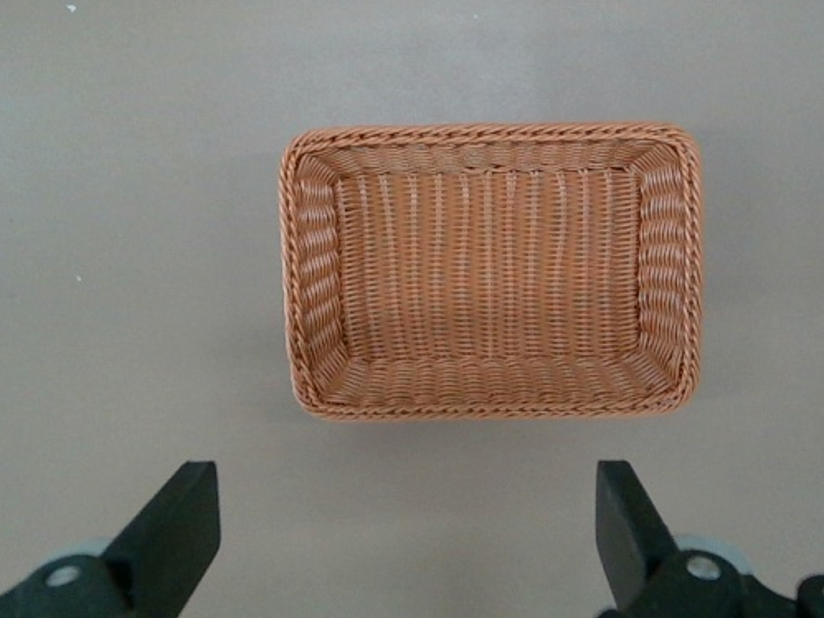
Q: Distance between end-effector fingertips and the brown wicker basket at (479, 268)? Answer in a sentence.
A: The gap between the jaw tips and the brown wicker basket at (479, 268) is about 42.4 centimetres.
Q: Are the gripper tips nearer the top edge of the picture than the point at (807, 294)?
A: No.
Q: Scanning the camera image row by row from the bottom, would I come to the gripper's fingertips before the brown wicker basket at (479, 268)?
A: Yes.
